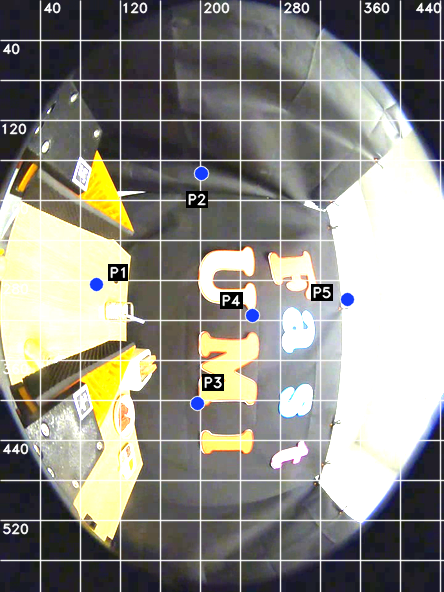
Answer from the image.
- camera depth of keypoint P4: 95.2 cm.
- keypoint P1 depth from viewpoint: 55.0 cm.
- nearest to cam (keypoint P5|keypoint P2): Keypoint P2.
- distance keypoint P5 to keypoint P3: 131.2 cm.
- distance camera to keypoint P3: 86.6 cm.
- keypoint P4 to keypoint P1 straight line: 77.4 cm.
